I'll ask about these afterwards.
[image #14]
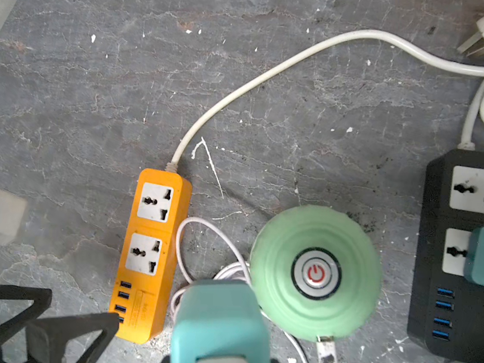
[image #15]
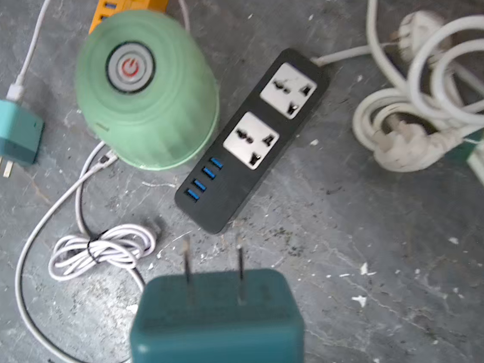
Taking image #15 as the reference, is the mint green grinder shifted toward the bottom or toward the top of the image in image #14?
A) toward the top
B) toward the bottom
B)

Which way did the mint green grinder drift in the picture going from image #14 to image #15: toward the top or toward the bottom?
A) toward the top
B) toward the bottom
A)

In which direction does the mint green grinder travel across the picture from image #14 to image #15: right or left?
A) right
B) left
B)

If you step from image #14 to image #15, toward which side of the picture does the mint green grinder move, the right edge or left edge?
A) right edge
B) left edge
B)

